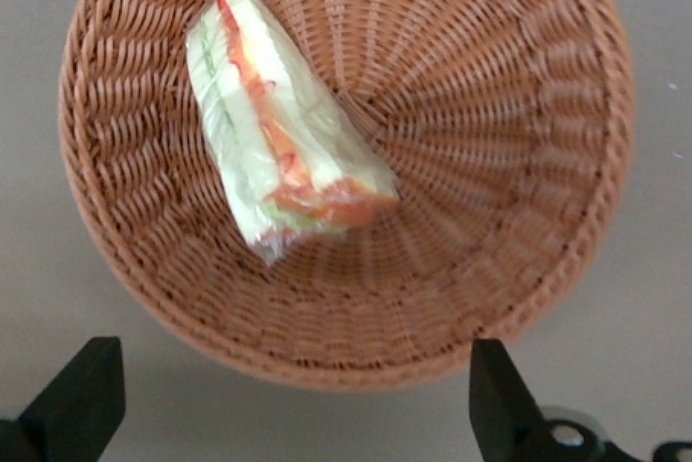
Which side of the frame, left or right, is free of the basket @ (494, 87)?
Left.

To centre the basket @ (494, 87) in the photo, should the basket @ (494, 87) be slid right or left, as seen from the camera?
Left.

